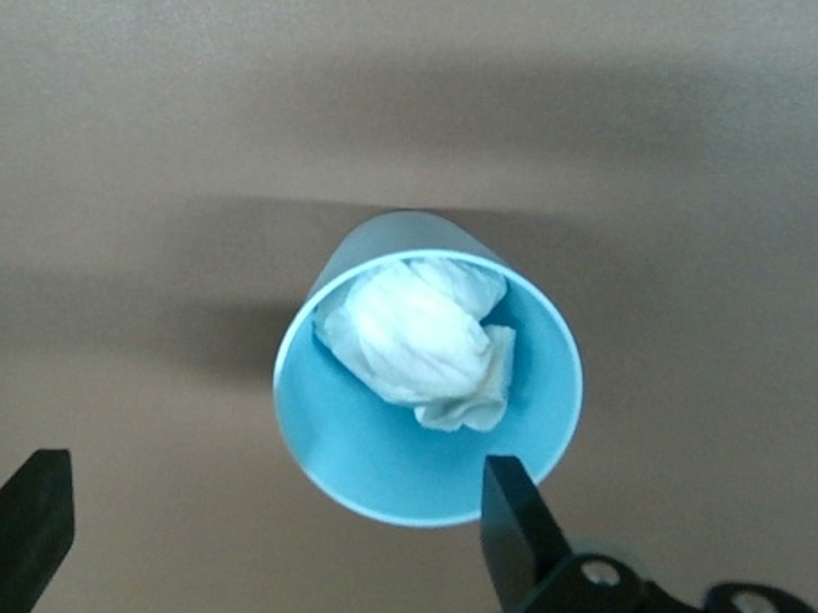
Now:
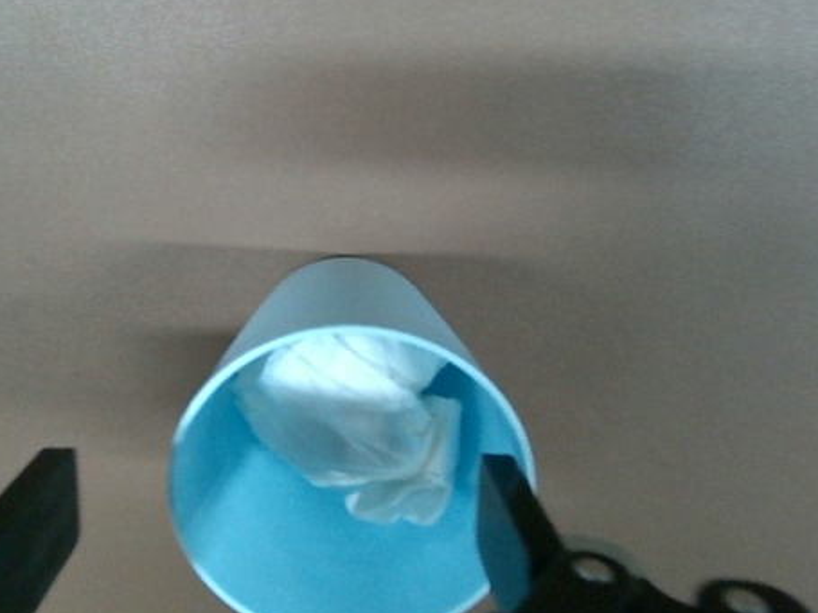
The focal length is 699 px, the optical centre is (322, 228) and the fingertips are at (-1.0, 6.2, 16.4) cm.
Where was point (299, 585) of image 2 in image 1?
[376, 480]
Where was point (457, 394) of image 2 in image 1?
[512, 323]
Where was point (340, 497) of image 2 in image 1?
[410, 410]
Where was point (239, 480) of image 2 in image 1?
[324, 396]
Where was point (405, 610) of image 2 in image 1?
[470, 498]
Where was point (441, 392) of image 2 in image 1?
[498, 322]
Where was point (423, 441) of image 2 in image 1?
[482, 361]
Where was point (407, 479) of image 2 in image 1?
[467, 395]
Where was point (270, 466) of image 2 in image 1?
[349, 385]
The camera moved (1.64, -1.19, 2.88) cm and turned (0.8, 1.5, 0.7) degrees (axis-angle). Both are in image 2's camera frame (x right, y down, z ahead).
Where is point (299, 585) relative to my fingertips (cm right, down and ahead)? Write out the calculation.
Same point in image 1: (376, 480)
Lens distortion: small
Corrected for the turn = (376, 480) rotated by (-0.8, -1.5, -0.7) degrees = (361, 490)
Shift in y = 490 - 585 = -95 px
Pixels from centre = 490 - 228 = 262 px
Depth = (focal length * move down - pixels from centre * move ahead) / shift = (699 * (-1.19) - 262 * 2.88) / (-95) = (-831.81 - 754.56) / (-95) = -1586.37 / (-95) = 16.7 cm
Right of the camera = (x - centre x) * depth / focal length = (299 - 322) * 16.7 / 699 = -0.5 cm
Down from the camera = (y - centre y) * depth / focal length = (585 - 228) * 16.7 / 699 = 8.5 cm
From the fingertips = (right, down, depth) - fingertips = (-0.5, 8.5, 16.7) - (-1.0, 6.2, 16.4) = (0.5, 2.3, 0.3) cm
Is that point where the fingertips would close? no
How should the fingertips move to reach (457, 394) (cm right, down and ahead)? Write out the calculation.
Same point in image 1: (512, 323)
Lens distortion: small
Corrected for the turn = (512, 323) rotated by (-0.8, -1.5, -0.7) degrees = (494, 330)
Shift in y = 330 - 394 = -64 px
Pixels from centre = 330 - 228 = 102 px
Depth = (focal length * move down - pixels from centre * move ahead) / shift = (699 * (-1.19) - 102 * 2.88) / (-64) = (-831.81 - 293.76) / (-64) = -1125.57 / (-64) = 17.6 cm
Right of the camera = (x - centre x) * depth / focal length = (457 - 322) * 17.6 / 699 = 3.4 cm
Down from the camera = (y - centre y) * depth / focal length = (394 - 228) * 17.6 / 699 = 4.2 cm
From the fingertips = (right, down, depth) - fingertips = (3.4, 4.2, 17.6) - (-1.0, 6.2, 16.4) = (4.4, -2.0, 1.2) cm
Is that point where the fingertips would close? no
